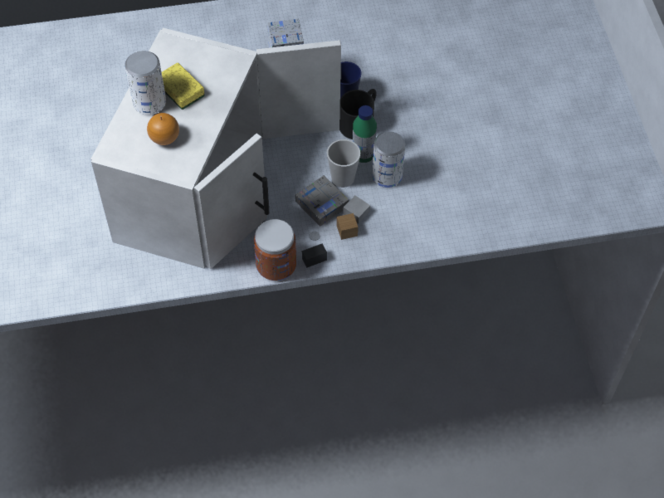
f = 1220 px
<question>depth of the can at (388, 159)
Give it in metres. Number only.</question>
<answer>2.57</answer>
<question>Roughly how far is the jar at (275, 250) from the bottle at (364, 133) in the actual scene? Give it in metres. Number only.</question>
<answer>0.36</answer>
<question>How far away does the sponge at (182, 86) sit from the point where this was shot? Give it in metres. Number only.</question>
<answer>2.40</answer>
<question>How long would a straight line from the can at (388, 159) to point (304, 287) be? Give it in metres. Number only.</question>
<answer>1.06</answer>
<question>Give an estimate of the distance between point (416, 221) and the sponge at (182, 86). Give it in metres. Number only.</question>
<answer>0.58</answer>
<question>Along the viewing direction, how far away is the bottle at (364, 133)? Give it in metres. Number only.</question>
<answer>2.61</answer>
<question>Straight-line distance, point (374, 464) to point (80, 11)? Give it in metres. Number only.</question>
<answer>1.40</answer>
<question>farther from camera: point (80, 11) or the jar at (275, 250)?</question>
<answer>point (80, 11)</answer>
